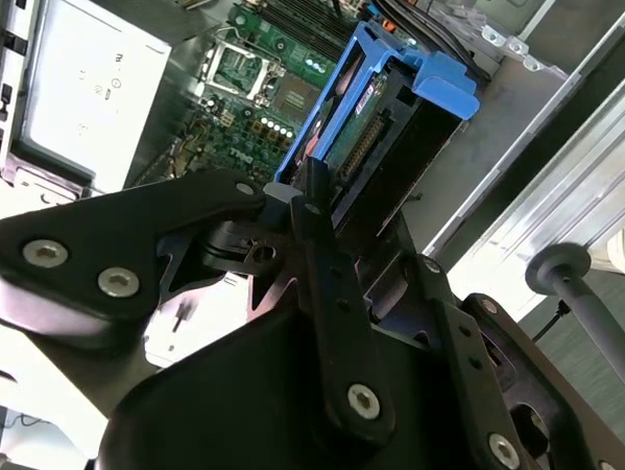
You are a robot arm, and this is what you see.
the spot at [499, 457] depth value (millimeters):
66
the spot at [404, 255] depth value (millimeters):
132
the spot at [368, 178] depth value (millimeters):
134
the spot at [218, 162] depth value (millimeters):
456
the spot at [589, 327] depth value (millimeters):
477
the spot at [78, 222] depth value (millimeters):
76
